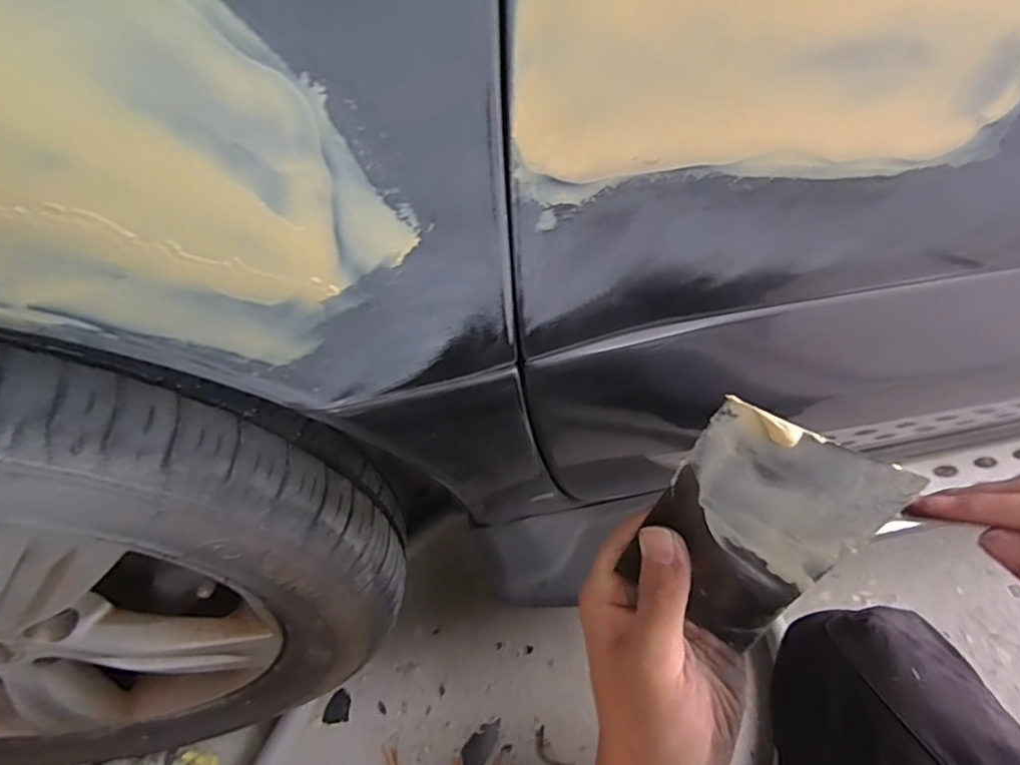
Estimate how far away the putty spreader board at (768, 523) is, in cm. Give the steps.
Edge pixels: (827, 439), (701, 629)
True size ≈ 9.4 cm
Size in the image = √((827 − 701)² + (629 − 439)²) = 228 px
Focal length ≈ 590 px
Depth = focal length × true size ÷ size in the image = 590 × 9.4 ÷ 228 = 24.3 cm
